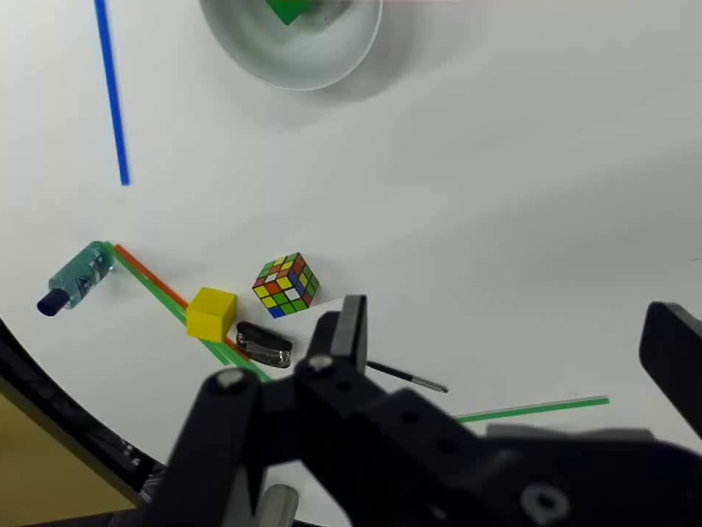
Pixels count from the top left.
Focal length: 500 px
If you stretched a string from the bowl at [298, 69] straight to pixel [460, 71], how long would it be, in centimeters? About 16.1 cm, straight-line.
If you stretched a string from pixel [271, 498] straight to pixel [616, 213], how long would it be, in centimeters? About 81.2 cm, straight-line.
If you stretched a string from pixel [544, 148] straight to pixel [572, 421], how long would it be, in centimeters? About 46.4 cm, straight-line.
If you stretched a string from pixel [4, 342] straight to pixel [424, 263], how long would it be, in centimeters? About 89.3 cm, straight-line.
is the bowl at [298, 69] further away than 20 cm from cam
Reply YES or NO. YES.
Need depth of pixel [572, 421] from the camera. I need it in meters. It's 0.765 m away.
